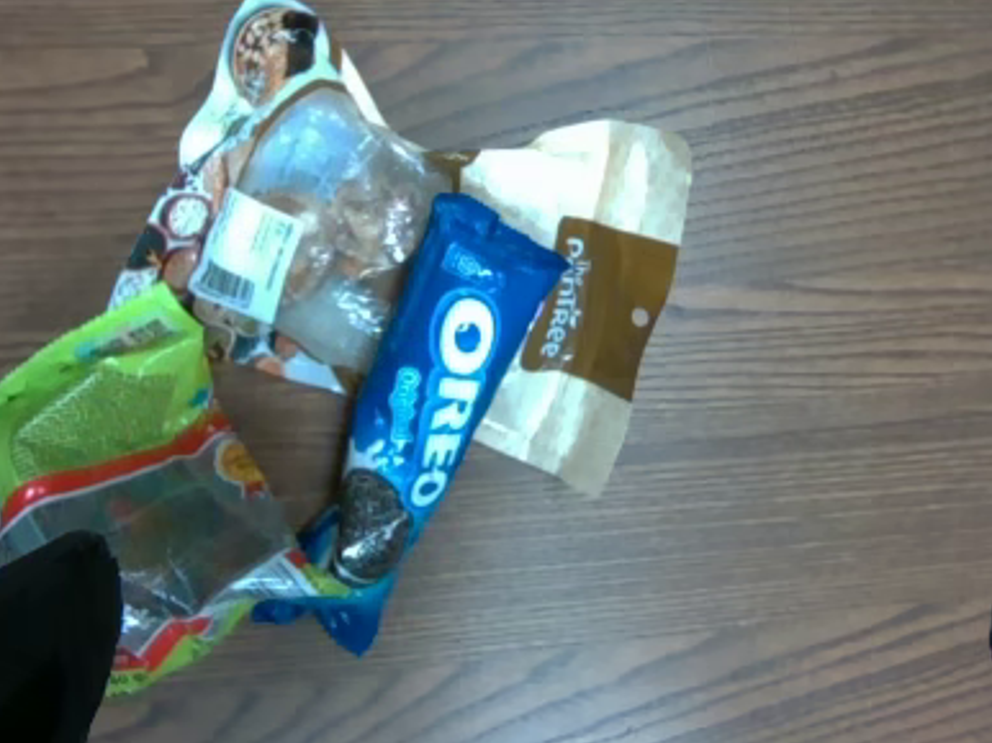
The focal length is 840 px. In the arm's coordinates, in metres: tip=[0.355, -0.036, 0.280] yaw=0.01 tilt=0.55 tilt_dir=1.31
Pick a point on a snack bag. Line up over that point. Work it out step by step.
Snack bag: pixel (93, 448)
Going straight down, the gripper lands at: (448, 416)
Error right in the picture ≈ -0.131 m
Error up in the picture ≈ -0.012 m
Picture right, in the arm's axes = (cos(yaw), sin(yaw)) = (cos(0.01), sin(0.01)) = (1.000, 0.010)
Picture up, in the arm's axes = (-sin(yaw), cos(yaw)) = (-0.010, 1.000)
Move = error right × picture right + error up × picture up = -0.131 × (1.000, 0.010) + (-0.012) × (-0.010, 1.000) = (-0.131, -0.013) m
Target = tip + move = (0.355, -0.036) + (-0.131, -0.013) = (0.224, -0.049) m
Distance to move = √((-0.131)² + (-0.013)²) = 0.132 m
Lined up to begin with (within 0.02 m)? 0.132 ≥ 0.02, so no
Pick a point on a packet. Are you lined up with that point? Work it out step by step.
Packet: pixel (281, 230)
Going straight down, the gripper lands at: (448, 416)
Error right in the picture ≈ -0.066 m
Error up in the picture ≈ 0.073 m
Picture right, in the arm's axes = (cos(yaw), sin(yaw)) = (cos(0.01), sin(0.01)) = (1.000, 0.010)
Picture up, in the arm's axes = (-sin(yaw), cos(yaw)) = (-0.010, 1.000)
Move = error right × picture right + error up × picture up = -0.066 × (1.000, 0.010) + 0.073 × (-0.010, 1.000) = (-0.067, 0.072) m
Target = tip + move = (0.355, -0.036) + (-0.067, 0.072) = (0.288, 0.036) m
Distance to move = √((-0.067)² + 0.072²) = 0.098 m
Lined up (within 0.02 m)? 0.098 ≥ 0.02, so no
